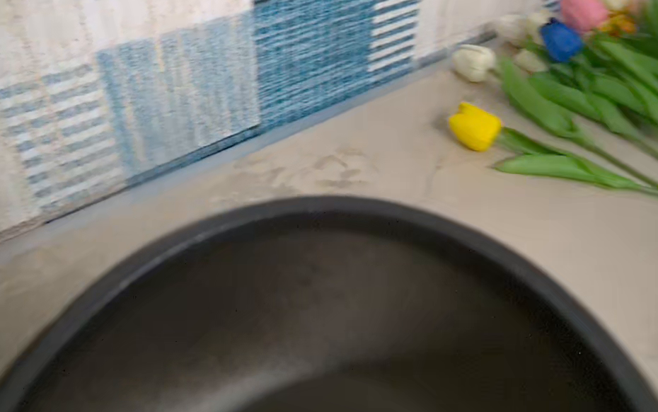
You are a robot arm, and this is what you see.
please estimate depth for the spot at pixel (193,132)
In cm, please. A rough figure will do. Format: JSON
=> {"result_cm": 42}
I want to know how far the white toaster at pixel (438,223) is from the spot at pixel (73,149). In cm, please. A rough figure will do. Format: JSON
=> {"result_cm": null}
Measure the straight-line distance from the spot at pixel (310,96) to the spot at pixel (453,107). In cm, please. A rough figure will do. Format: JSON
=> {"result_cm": 15}
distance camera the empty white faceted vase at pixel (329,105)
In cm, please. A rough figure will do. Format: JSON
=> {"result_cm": null}
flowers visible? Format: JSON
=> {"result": true}
